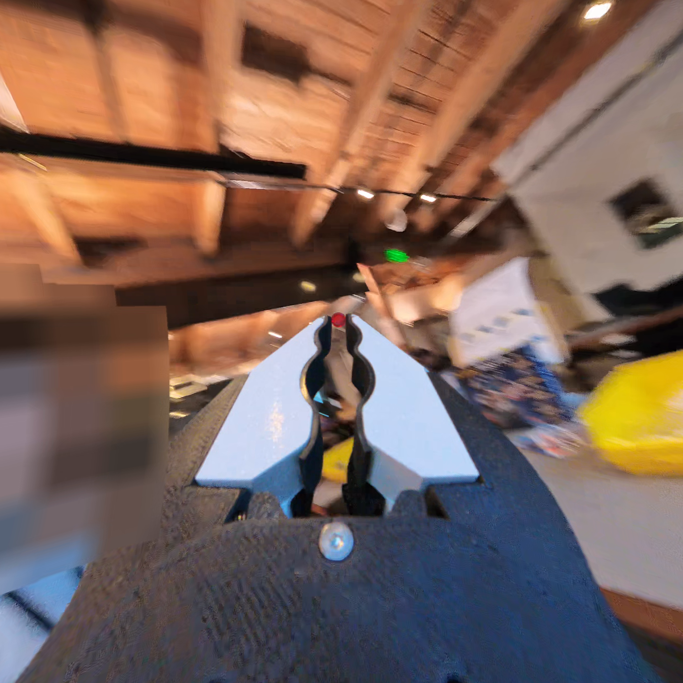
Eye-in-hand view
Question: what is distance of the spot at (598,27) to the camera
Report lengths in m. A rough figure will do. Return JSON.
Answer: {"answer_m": 2.96}

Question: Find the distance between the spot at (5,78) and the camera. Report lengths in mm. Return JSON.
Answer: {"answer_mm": 1678}

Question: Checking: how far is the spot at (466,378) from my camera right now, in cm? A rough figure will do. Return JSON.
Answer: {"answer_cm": 93}

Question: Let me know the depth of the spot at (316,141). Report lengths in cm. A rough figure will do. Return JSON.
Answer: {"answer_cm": 292}

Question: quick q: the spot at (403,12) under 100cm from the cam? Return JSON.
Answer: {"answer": false}

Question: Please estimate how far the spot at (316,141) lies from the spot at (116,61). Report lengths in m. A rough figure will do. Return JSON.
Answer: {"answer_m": 1.63}

